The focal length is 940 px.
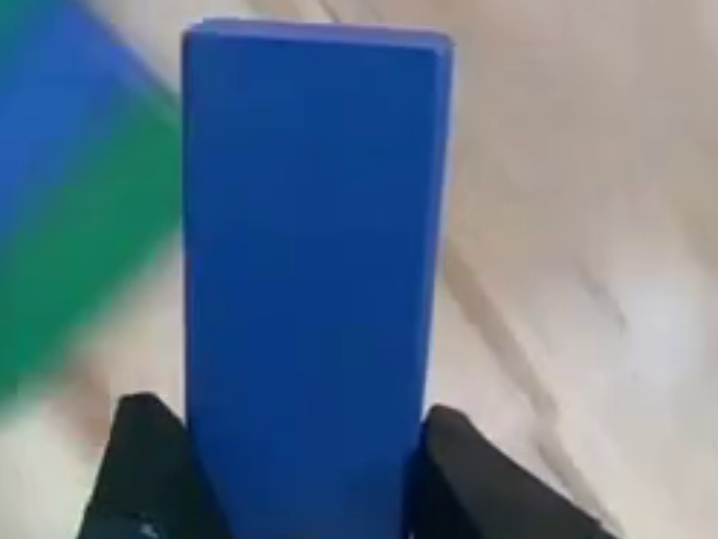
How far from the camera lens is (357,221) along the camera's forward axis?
0.086 m

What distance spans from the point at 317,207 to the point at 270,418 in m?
0.024

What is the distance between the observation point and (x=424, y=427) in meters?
0.099

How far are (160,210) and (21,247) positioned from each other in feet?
0.094

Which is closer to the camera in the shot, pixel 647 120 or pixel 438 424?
pixel 438 424

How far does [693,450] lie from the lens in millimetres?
175

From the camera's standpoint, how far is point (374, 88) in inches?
3.17

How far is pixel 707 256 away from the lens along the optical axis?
16.7cm

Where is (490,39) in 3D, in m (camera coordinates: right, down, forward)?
(0.022, -0.039, 0.164)

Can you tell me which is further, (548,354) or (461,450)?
(548,354)

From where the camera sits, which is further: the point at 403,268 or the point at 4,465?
the point at 4,465

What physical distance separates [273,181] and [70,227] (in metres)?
0.098

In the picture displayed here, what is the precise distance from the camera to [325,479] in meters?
0.097

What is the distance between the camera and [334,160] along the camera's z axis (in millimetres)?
83

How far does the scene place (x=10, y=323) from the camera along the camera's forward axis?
17.8 cm

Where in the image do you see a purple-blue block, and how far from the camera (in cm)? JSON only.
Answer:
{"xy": [311, 265], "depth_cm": 8.8}

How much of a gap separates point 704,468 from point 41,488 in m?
0.135

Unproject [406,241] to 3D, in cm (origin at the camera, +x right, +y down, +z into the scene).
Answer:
(0.4, -0.2, 8.6)
